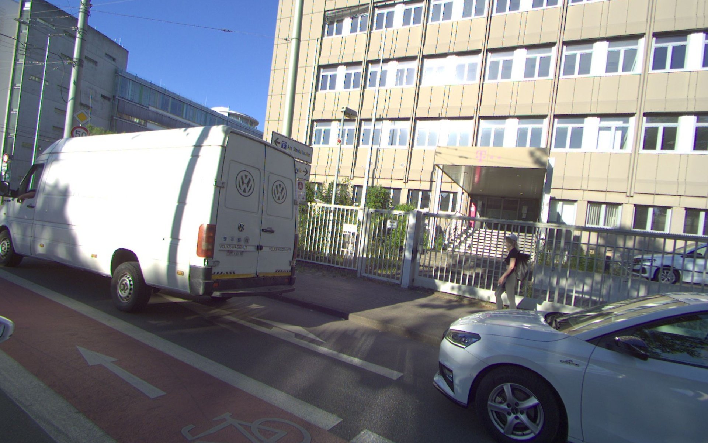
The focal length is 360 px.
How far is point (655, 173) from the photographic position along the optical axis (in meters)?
21.3

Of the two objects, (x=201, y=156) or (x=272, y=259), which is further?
(x=272, y=259)

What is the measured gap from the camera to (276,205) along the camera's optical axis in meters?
5.49

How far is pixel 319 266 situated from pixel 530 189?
18846 mm

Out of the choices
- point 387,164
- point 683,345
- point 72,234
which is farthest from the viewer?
point 387,164

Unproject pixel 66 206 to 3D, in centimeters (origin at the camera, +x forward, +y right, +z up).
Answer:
(596, -474, 39)

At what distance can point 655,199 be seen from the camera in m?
21.2

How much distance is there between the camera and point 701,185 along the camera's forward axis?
20.3m

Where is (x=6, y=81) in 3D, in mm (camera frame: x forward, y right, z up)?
(49643, -47679, 19616)

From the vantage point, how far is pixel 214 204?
4.50 metres

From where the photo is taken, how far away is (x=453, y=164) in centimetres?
1657

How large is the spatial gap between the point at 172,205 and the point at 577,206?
2467 cm

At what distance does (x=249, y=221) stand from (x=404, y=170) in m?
23.9

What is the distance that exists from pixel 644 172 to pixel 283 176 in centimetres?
2437

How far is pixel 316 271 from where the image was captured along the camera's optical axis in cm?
1083

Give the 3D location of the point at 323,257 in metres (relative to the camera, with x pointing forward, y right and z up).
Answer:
(11.25, -0.99, -0.78)

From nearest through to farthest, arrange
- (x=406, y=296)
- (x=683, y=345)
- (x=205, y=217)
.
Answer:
(x=683, y=345), (x=205, y=217), (x=406, y=296)

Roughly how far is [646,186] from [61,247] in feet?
88.4

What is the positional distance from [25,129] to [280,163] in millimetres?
61198

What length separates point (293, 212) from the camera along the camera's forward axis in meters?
5.85

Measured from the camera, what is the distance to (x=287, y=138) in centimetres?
1041

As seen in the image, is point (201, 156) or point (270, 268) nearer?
point (201, 156)

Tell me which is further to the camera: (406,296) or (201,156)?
(406,296)
